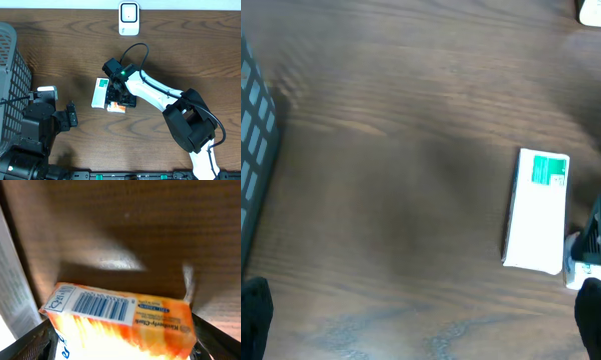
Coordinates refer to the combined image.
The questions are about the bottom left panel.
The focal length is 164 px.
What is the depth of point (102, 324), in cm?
6.9
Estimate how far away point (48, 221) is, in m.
0.077
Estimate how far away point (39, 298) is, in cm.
10.8
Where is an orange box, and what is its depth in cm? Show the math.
Position in the image: (124, 325)
Edge pixels: (47, 315), (196, 337)
Apparent size = √((196 - 47)² + (337 - 315)²) = 151 px
True size ≈ 6.5 cm
Depth = focal length · true size / apparent size = 164 · 6.5 / 151 = 7.1 cm
